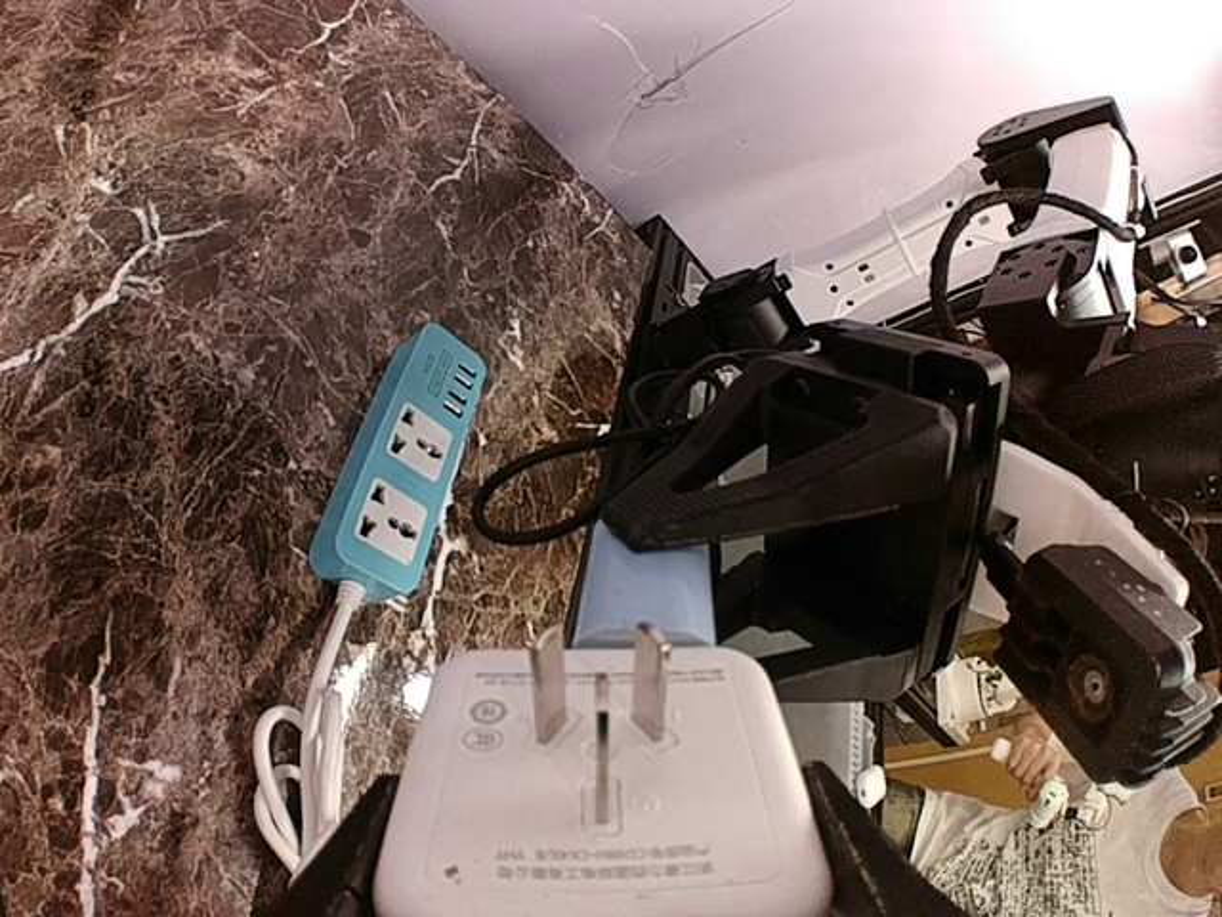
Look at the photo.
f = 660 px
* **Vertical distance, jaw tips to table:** 227 millimetres.
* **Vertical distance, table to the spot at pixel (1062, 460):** 301 millimetres.
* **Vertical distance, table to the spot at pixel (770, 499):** 241 millimetres.
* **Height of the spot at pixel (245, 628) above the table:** 0 millimetres.
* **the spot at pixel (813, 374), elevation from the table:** 248 millimetres.
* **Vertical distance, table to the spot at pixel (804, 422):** 242 millimetres.
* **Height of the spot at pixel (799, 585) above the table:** 216 millimetres.
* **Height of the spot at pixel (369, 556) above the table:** 31 millimetres.
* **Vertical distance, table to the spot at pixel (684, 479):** 222 millimetres.
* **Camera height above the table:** 298 millimetres.
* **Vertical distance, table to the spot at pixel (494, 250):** 0 millimetres.
